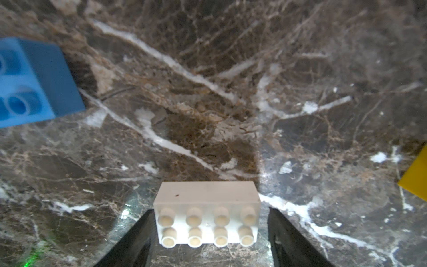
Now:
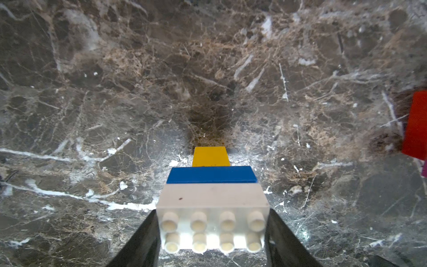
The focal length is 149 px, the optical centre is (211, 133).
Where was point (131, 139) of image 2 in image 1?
[351, 99]
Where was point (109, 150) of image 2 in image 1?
[306, 104]
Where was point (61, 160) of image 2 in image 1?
[220, 94]
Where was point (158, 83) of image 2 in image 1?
out of view
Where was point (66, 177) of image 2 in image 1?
[209, 126]
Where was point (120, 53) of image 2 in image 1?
out of view
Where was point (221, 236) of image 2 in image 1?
moved
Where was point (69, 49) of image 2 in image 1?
out of view
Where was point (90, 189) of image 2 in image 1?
[233, 159]
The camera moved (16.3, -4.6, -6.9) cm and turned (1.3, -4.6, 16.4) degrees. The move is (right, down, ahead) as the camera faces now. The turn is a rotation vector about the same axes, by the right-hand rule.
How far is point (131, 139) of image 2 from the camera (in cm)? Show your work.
Same point in image 1: (351, 99)
Lens distortion: small
Without the rotation = (351, 99) rotated by (-1.3, 4.6, -16.4) degrees = (357, 57)
Parallax in x = 357 - 131 = 226 px
Pixels from centre = 357 - 211 = 146 px
Depth = (focal length · move right - pixels from centre · move ahead) / parallax = (149 · 16.3 - 146 · (-6.9)) / 226 = (2428.7 - (-1007.4)) / 226 = 3436.1 / 226 = 15.2 cm
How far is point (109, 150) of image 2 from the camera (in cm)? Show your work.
Same point in image 1: (306, 104)
Lens distortion: small
Without the rotation = (306, 104) rotated by (-1.3, 4.6, -16.4) degrees = (310, 77)
Parallax in x = 310 - 109 = 201 px
Pixels from centre = 310 - 211 = 99 px
Depth = (focal length · move right - pixels from centre · move ahead) / parallax = (149 · 16.3 - 99 · (-6.9)) / 201 = (2428.7 - (-683.1)) / 201 = 3111.8 / 201 = 15.5 cm
